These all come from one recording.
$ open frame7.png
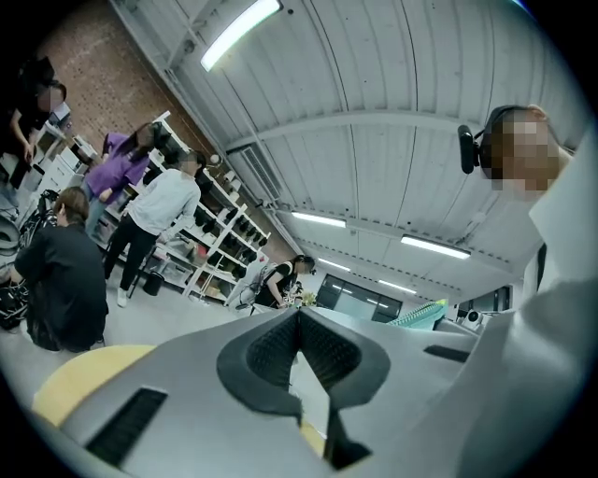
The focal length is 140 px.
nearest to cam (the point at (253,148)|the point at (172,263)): the point at (172,263)
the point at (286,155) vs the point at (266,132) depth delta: 1.7 feet
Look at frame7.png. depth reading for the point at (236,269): 9.7 feet
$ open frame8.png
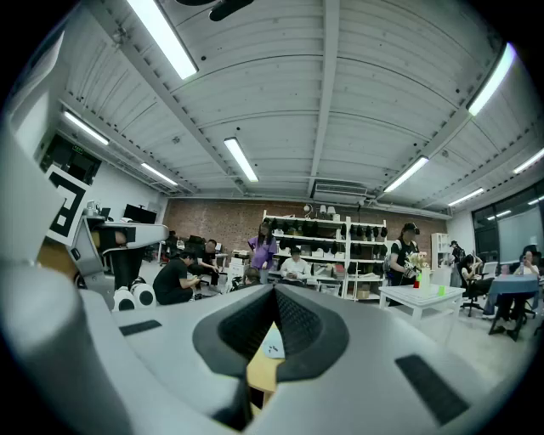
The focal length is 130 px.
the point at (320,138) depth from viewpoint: 5.4 feet
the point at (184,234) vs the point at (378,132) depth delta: 9.0 feet
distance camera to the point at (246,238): 12.4 feet
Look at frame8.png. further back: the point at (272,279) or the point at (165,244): the point at (165,244)
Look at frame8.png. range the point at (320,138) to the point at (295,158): 2.9 feet
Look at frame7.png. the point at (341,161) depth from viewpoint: 6.3 feet
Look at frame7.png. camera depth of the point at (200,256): 6.7 feet
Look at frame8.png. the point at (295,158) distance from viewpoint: 8.1 feet
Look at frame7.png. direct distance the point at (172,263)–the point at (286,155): 8.5 feet
